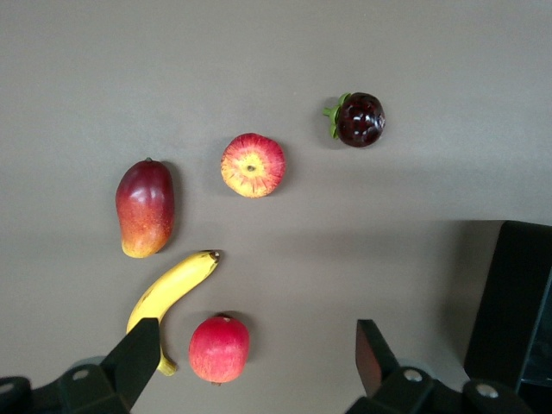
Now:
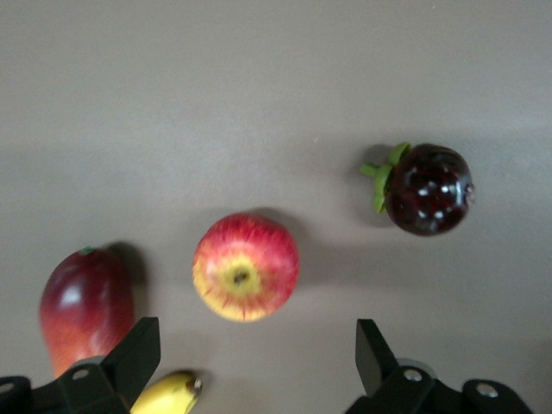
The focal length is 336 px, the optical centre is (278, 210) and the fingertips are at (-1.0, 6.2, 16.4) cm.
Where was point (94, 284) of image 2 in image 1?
[153, 180]
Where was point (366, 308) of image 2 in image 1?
[327, 194]
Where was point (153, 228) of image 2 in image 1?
[188, 151]
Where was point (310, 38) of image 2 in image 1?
[292, 29]
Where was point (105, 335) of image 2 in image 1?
[158, 216]
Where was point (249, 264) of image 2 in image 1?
[257, 158]
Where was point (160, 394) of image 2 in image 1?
[192, 259]
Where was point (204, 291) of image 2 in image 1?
[229, 176]
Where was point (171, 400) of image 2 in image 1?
[199, 262]
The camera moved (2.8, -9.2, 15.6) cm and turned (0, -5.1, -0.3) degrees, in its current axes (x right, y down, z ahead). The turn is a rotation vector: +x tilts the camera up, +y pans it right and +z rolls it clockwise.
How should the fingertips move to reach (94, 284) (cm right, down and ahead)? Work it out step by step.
Same point in image 1: (153, 180)
Lens distortion: small
Without the rotation = (153, 180) rotated by (0, 5.1, 0.3) degrees = (186, 180)
Shift in y = 180 - 284 = -104 px
Pixels from centre = 180 - 210 = -30 px
Depth = (focal length * move down - pixels from centre * move ahead) / shift = (336 * (-9.2) - (-30) * 15.6) / (-104) = (-3091.2 - (-468)) / (-104) = -2623.2 / (-104) = 25.2 cm
Right of the camera: about -14.0 cm
Down from the camera: about 5.6 cm
From the fingertips = (right, down, depth) - fingertips = (-14.0, 5.6, 25.2) - (-1.0, 6.2, 16.4) = (-13.0, -0.6, 8.8) cm
Is that point where the fingertips would close? no
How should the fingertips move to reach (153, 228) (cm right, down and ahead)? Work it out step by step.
Same point in image 1: (188, 151)
Lens distortion: small
Without the rotation = (188, 151) rotated by (0, 5.1, 0.3) degrees = (220, 152)
Shift in y = 152 - 228 = -76 px
Pixels from centre = 152 - 210 = -58 px
Depth = (focal length * move down - pixels from centre * move ahead) / shift = (336 * (-9.2) - (-58) * 15.6) / (-76) = (-3091.2 - (-904.8)) / (-76) = -2186.4 / (-76) = 28.8 cm
Right of the camera = (x - centre x) * depth / focal length = (153 - 278) * 28.8 / 336 = -10.7 cm
Down from the camera = (y - centre y) * depth / focal length = (228 - 210) * 28.8 / 336 = 1.5 cm
From the fingertips = (right, down, depth) - fingertips = (-10.7, 1.5, 28.8) - (-1.0, 6.2, 16.4) = (-9.7, -4.7, 12.4) cm
Is that point where the fingertips would close? no
